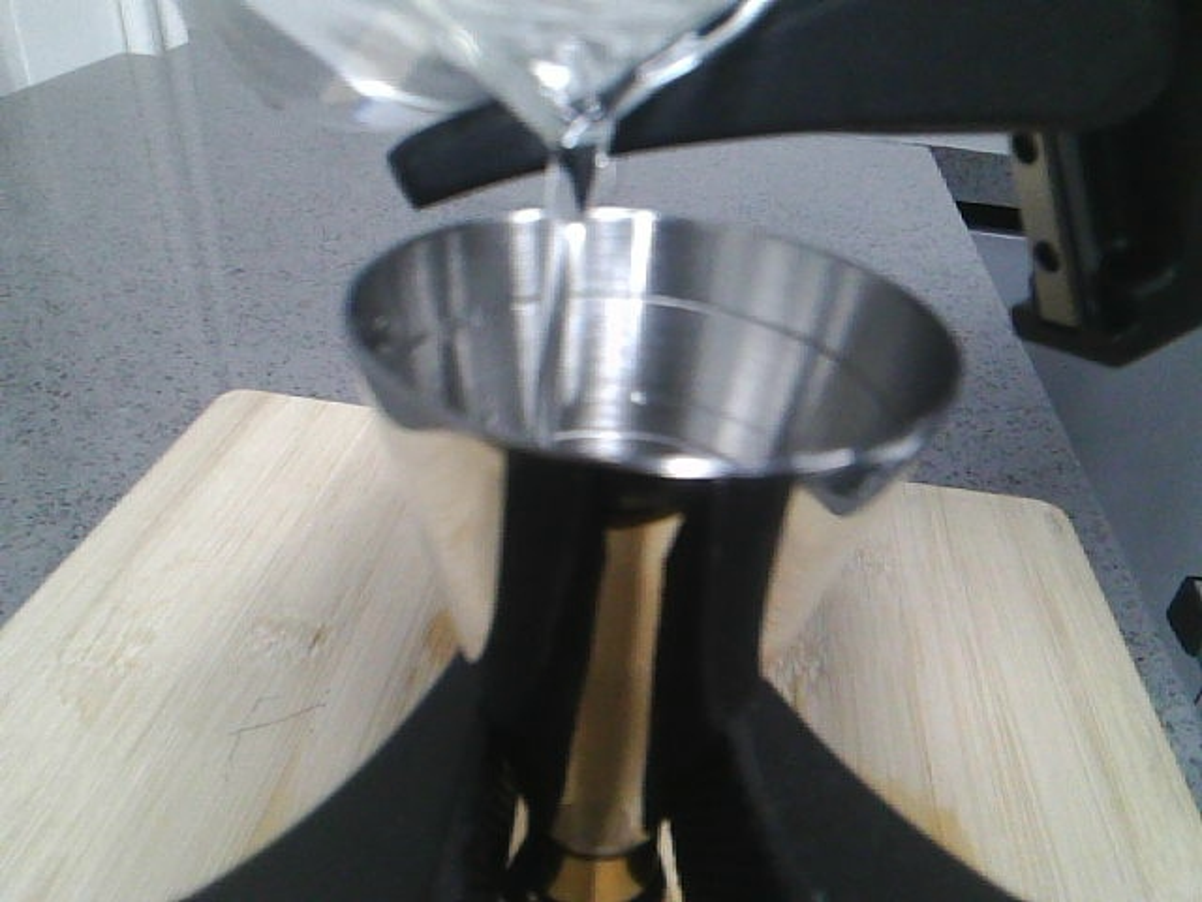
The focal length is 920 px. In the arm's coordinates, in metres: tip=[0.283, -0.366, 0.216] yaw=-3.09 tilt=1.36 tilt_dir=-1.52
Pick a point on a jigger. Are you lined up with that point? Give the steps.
Jigger: pixel (648, 433)
Spot straight below the gripper: (598, 676)
Gap right in the picture: about 0.004 m
Gap up in the picture: about 0.000 m
Picture right, in the arm's axes = (cos(yaw), sin(yaw)) = (cos(-3.09), sin(-3.09)) = (-0.999, -0.052)
Picture up, in the arm's axes = (-sin(yaw), cos(yaw)) = (0.052, -0.999)
Move = gap right * picture right + gap up * picture up = 0.004 * (-0.999, -0.052) + 0.000 * (0.052, -0.999) = (-0.004, 0.000) m
Goal = tip + move = (0.283, -0.366) + (-0.004, 0.000) = (0.279, -0.366) m
Length of the move = sqrt((-0.004)^2 + 0.000^2) = 0.004 m
Lined up (within 0.02 m)? 0.004 < 0.02, so yes
